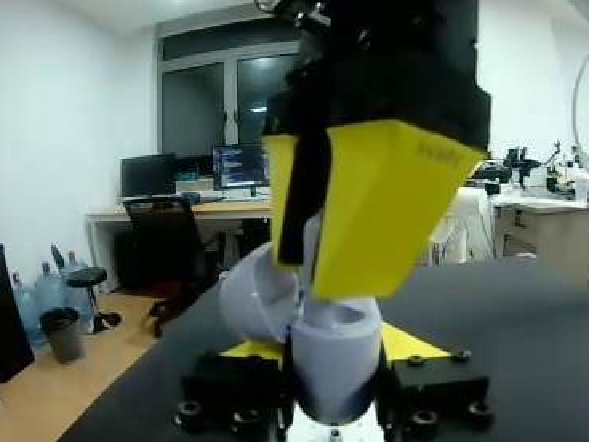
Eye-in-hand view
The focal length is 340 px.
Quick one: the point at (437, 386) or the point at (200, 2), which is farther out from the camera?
point at (200, 2)
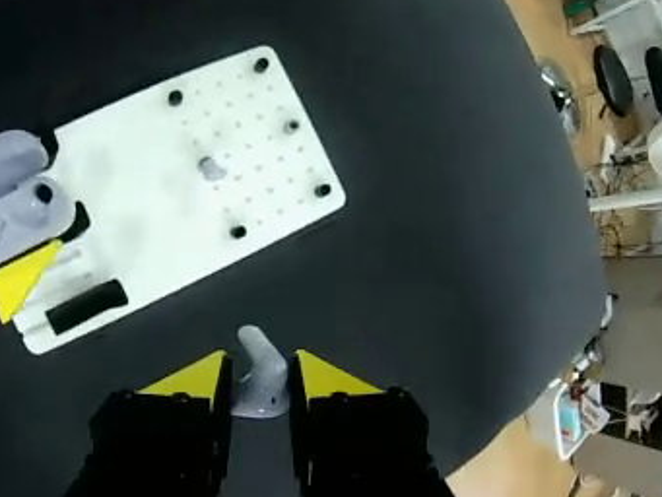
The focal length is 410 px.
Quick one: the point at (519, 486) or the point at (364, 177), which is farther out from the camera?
point at (519, 486)
